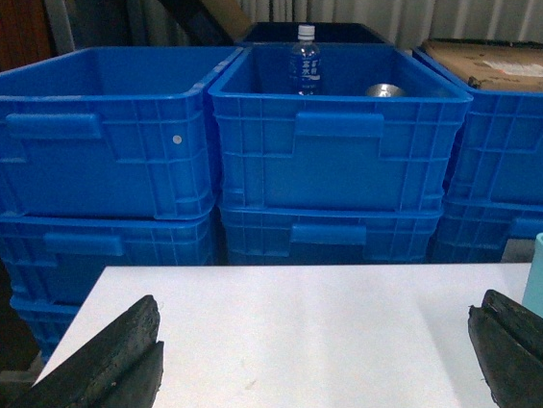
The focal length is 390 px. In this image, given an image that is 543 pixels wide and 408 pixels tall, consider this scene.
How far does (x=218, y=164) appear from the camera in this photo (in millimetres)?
548

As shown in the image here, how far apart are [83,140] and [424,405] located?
452 millimetres

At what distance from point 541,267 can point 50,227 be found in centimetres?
57.7

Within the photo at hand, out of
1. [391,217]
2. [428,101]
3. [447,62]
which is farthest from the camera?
[447,62]

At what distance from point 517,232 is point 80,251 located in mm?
611

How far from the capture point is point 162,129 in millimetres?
443

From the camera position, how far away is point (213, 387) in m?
0.360

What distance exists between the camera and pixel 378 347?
395 mm

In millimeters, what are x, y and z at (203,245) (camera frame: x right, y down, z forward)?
(-93, 58, 538)

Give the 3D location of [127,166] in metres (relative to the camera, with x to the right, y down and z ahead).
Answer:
(-0.173, -0.044, 0.475)

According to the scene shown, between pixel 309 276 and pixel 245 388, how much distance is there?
6.76 inches

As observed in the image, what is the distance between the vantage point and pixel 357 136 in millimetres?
459

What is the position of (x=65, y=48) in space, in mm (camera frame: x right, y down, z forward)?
(-400, -303, 778)

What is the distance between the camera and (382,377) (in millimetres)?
364

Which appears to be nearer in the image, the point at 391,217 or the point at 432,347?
the point at 432,347

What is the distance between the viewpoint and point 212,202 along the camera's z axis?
1.745ft

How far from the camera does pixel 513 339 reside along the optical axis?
8.4cm

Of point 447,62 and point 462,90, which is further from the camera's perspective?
point 447,62

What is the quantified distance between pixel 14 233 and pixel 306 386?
43.3 centimetres

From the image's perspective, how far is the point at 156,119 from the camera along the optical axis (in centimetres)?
44.2

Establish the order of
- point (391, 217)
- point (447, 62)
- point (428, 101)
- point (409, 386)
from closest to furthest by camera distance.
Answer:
point (409, 386) < point (428, 101) < point (391, 217) < point (447, 62)

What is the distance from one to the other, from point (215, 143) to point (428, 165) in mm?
280

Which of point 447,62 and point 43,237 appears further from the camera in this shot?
point 447,62
